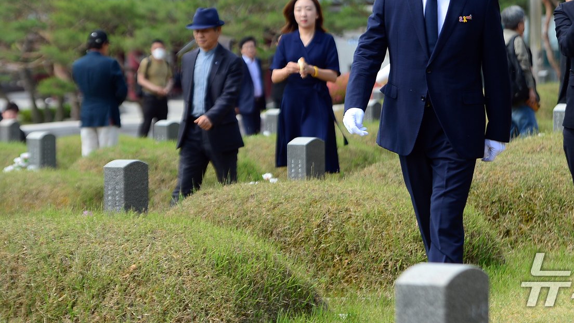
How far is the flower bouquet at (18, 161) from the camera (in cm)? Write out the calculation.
Endpoints: (2, 170), (30, 167)
Physical span ≈ 33.1 cm
Span in the image = √((30 - 2)² + (170 - 167)²) = 28 px
Focal length ≈ 1760 px
Depth = focal length × physical span / span in the image = 1760 × 33.1 / 28 = 2080.6 cm
